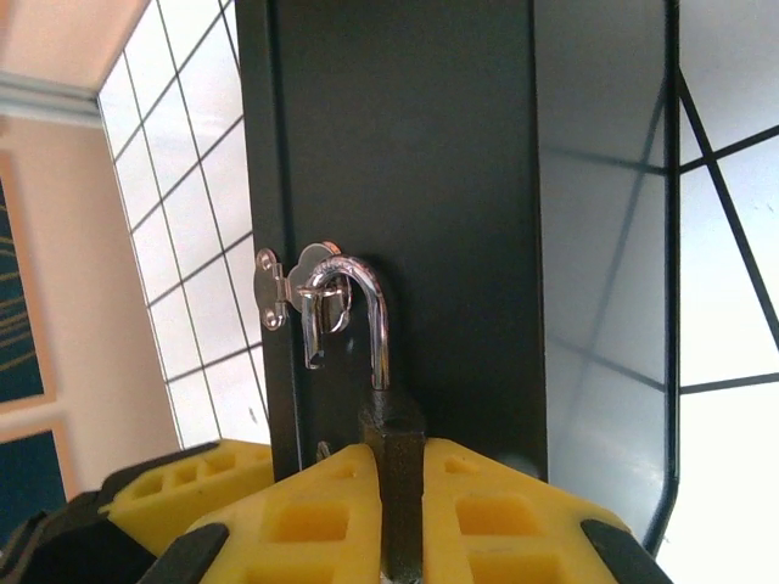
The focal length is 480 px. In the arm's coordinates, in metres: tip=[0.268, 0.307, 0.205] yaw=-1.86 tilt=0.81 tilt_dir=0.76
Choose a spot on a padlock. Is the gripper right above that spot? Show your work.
Padlock: at (392, 428)
Going straight down, the gripper lands at: (661, 335)
Gap right in the image ≈ 0.006 m (measured in the arm's xy plane; from this camera angle, the point appears left of the landing spot)
Gap up in the image ≈ 0.012 m (measured in the arm's xy plane; from this camera angle, the point appears below the landing spot)
Image right, in the arm's axes = (cos(yaw), sin(yaw)) = (cos(-1.86), sin(-1.86)) = (-0.285, -0.958)
Image up, in the arm's axes = (-sin(yaw), cos(yaw)) = (0.958, -0.285)
Move = gap right · image right + gap up · image up = 0.006 · (-0.285, -0.958) + 0.012 · (0.958, -0.285) = (0.010, -0.009) m
Goal = tip + move = (0.268, 0.307) + (0.010, -0.009) = (0.278, 0.298) m
Distance to move = √(0.010² + (-0.009)²) = 0.013 m
Lined up (within 0.02 m)? 0.013 < 0.02, so yes
